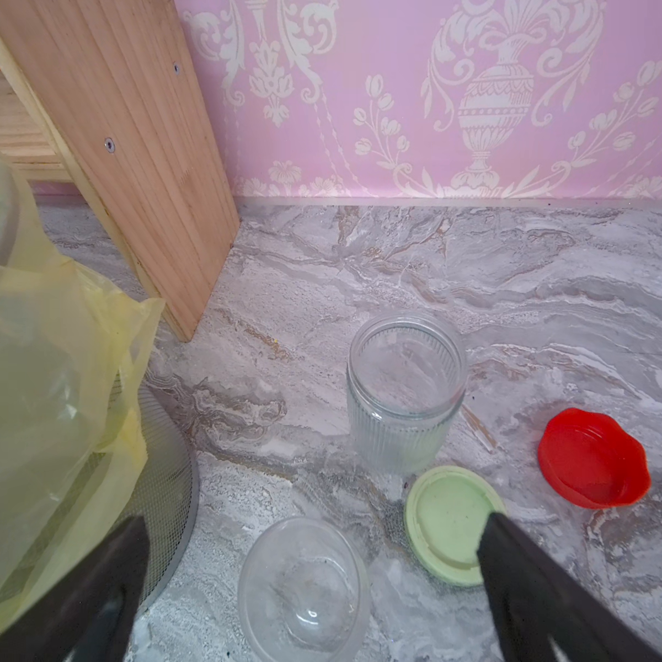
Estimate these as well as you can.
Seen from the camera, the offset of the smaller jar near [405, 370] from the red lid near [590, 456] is 175 mm left, 76 mm up and 72 mm back.
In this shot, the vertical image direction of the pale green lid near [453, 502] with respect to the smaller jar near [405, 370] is down.
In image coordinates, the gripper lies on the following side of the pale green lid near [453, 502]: left.
